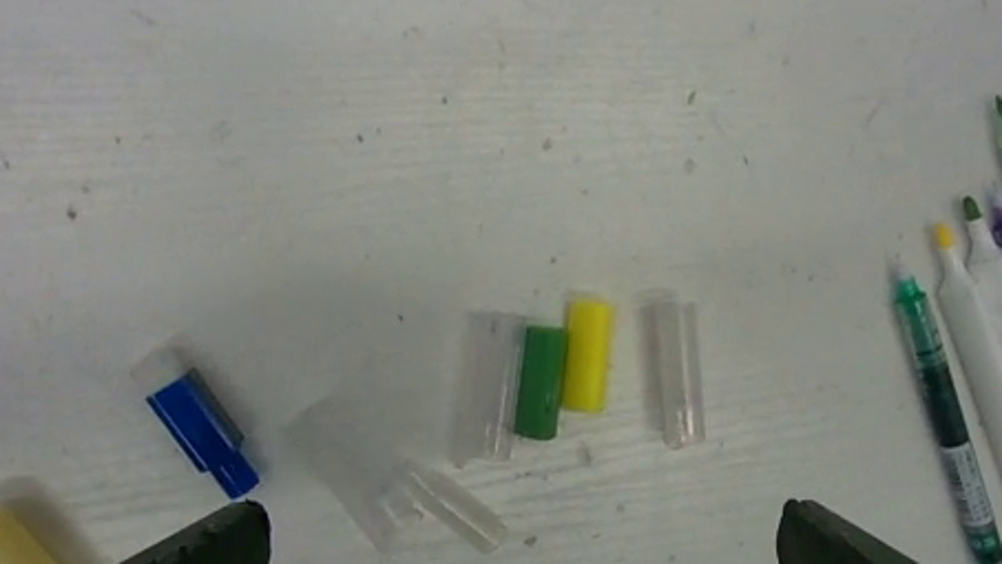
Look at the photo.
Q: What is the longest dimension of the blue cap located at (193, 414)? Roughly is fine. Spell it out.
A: Three centimetres
